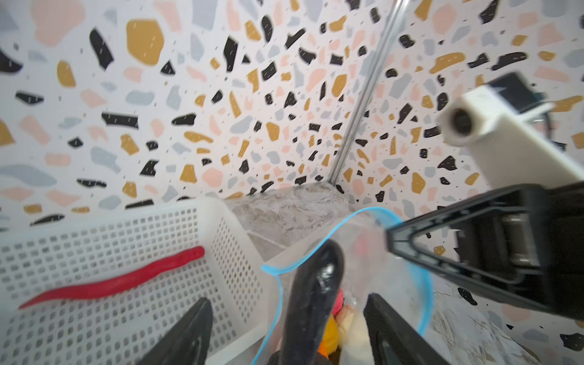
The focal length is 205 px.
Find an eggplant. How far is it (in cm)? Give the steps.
Position in the image: (311, 293)
Edge pixels: (289, 297), (331, 311)
Size in the image = √((331 − 289)² + (311 − 297)²) = 44 px
Real size ≈ 4.0 cm
Distance from the camera = focal length × real size / size in the image = 205 × 4.0 / 44 = 18.6 cm
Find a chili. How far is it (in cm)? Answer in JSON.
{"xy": [110, 281], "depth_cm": 32.5}
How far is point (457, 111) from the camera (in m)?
0.16
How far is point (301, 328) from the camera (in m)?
0.18
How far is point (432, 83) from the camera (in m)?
0.58
